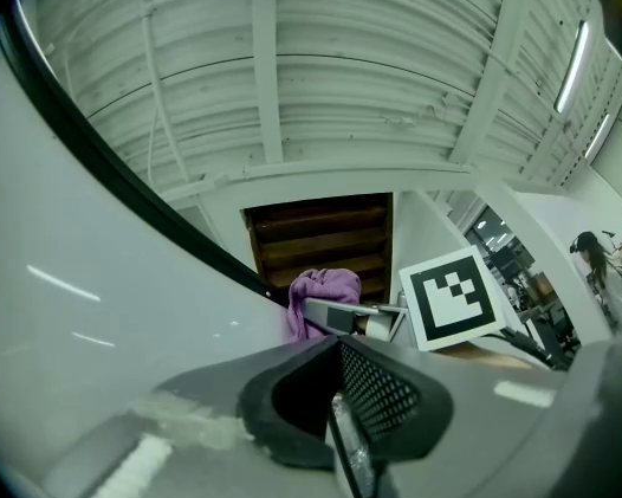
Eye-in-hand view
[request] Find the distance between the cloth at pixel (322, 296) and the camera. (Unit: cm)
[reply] 19.5 centimeters
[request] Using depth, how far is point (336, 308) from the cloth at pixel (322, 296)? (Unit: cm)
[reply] 3.1 centimeters
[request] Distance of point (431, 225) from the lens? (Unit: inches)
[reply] 47.1 inches
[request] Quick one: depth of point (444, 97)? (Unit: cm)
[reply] 88.6 centimeters
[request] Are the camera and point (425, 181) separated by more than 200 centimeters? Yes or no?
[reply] no
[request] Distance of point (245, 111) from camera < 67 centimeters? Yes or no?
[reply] no
